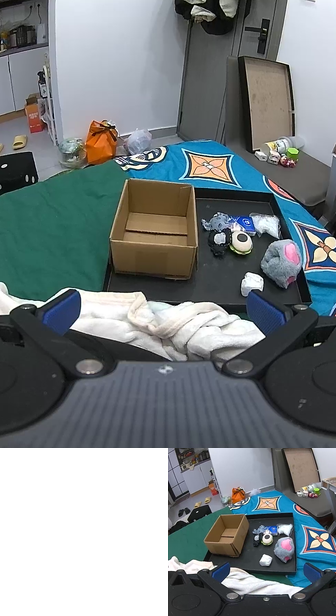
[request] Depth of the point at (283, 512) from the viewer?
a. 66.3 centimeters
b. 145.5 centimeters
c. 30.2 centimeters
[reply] a. 66.3 centimeters
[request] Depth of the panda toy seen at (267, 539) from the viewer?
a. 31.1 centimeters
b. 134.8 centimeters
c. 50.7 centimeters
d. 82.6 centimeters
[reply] c. 50.7 centimeters
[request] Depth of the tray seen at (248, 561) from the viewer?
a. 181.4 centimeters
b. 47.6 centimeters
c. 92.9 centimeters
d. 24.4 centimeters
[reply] b. 47.6 centimeters
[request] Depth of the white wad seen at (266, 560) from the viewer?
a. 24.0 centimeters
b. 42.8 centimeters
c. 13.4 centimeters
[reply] b. 42.8 centimeters
